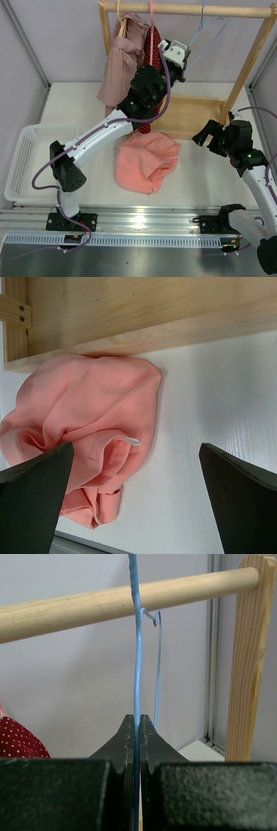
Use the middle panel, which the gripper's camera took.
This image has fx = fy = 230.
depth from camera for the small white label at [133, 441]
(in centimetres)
30 cm
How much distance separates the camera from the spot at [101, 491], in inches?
14 in
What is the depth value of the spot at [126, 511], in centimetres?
38 cm
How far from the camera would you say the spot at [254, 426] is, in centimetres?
28 cm
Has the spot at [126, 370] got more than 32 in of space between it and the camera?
Nope
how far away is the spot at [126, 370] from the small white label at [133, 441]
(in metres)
0.10 m
